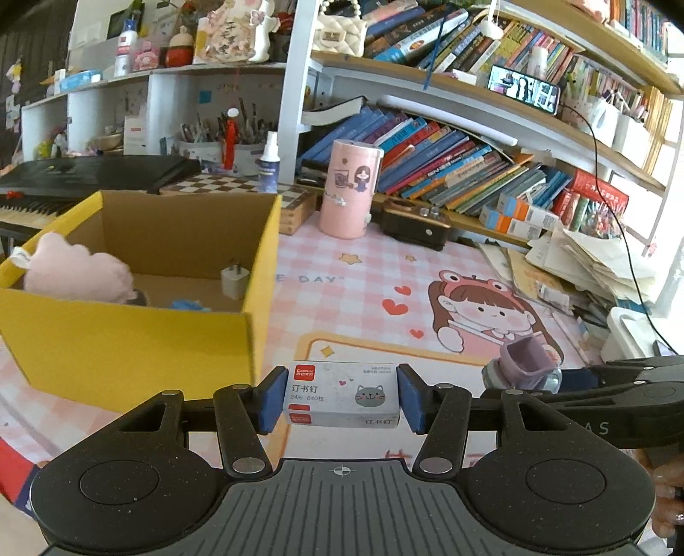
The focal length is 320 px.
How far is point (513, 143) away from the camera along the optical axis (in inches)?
22.43

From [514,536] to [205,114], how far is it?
1089 millimetres

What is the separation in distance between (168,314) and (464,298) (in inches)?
15.85

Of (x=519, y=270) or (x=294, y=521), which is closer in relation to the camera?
(x=294, y=521)

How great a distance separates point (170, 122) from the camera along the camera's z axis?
0.71 meters

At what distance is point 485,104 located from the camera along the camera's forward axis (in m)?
0.57

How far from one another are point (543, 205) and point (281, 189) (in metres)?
0.60

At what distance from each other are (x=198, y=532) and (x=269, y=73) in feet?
3.20

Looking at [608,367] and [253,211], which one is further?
[253,211]

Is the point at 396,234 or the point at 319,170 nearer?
the point at 396,234

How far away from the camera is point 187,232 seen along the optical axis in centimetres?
33.9

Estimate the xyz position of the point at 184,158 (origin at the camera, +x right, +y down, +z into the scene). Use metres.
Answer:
(-0.375, -0.321, 0.639)

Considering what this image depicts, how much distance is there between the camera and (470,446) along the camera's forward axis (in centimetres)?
24.2

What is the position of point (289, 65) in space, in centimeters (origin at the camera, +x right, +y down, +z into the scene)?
(-10.4, -43.8, 49.0)

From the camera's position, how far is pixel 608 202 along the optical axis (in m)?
0.60

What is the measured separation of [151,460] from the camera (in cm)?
5.6

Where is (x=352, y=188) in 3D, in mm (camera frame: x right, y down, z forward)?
(14, -172, 498)

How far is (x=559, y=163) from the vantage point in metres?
0.65

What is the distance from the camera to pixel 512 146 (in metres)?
0.63

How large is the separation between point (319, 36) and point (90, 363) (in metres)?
0.64

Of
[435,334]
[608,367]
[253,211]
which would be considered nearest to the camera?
[608,367]

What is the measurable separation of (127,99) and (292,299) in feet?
3.59

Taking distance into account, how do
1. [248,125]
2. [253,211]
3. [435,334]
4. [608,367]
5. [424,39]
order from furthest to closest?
[248,125], [424,39], [435,334], [253,211], [608,367]
